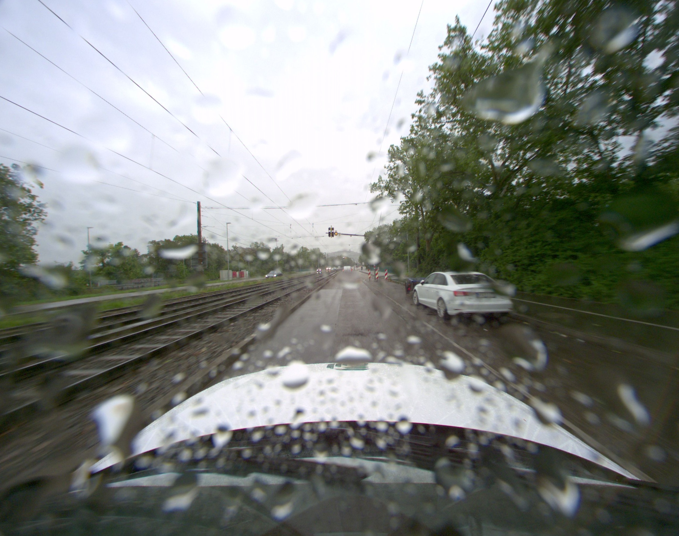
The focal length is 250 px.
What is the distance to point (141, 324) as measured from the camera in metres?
6.92

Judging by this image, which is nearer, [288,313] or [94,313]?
[288,313]

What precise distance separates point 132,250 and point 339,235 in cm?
3564

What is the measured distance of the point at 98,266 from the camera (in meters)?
41.0

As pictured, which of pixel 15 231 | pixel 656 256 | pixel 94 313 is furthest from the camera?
pixel 15 231

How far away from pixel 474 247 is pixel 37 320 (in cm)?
2265

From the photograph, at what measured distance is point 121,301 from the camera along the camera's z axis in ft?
35.6

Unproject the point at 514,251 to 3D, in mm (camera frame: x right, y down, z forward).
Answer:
(8606, -739, 12828)

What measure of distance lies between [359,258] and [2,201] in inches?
1342

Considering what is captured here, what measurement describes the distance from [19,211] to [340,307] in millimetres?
34225

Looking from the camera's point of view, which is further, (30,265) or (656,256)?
(30,265)

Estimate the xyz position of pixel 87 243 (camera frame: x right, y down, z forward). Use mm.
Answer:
(-38177, -3351, 37849)

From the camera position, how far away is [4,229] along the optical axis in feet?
71.5

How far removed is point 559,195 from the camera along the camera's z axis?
563 inches

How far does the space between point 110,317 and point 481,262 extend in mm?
18143

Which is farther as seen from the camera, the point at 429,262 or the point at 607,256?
the point at 429,262

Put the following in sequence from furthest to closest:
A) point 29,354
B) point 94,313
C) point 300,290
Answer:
1. point 300,290
2. point 94,313
3. point 29,354

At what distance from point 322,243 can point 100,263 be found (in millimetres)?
36291

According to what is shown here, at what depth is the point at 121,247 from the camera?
3901 centimetres

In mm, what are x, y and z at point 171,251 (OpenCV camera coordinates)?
(-38062, -3297, 56036)

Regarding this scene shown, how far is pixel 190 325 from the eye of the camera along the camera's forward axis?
7227mm

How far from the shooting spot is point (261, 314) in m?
8.32

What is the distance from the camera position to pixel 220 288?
1913 cm
